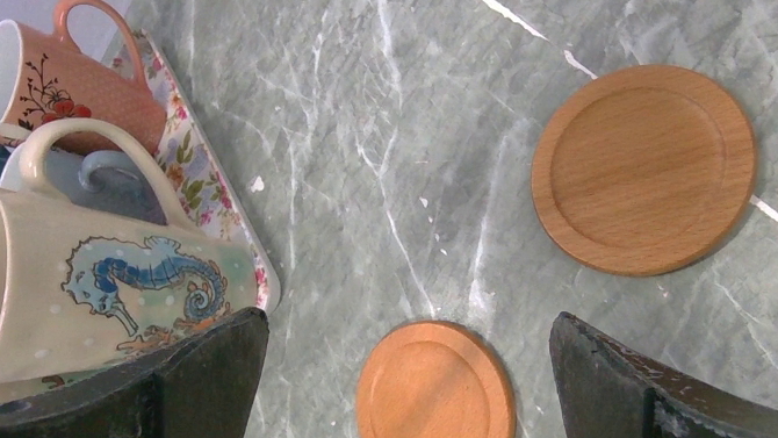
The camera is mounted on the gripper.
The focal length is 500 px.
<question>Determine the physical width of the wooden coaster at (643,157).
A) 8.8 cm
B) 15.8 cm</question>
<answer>A)</answer>
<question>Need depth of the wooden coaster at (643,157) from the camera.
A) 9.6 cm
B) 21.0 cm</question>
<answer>B)</answer>
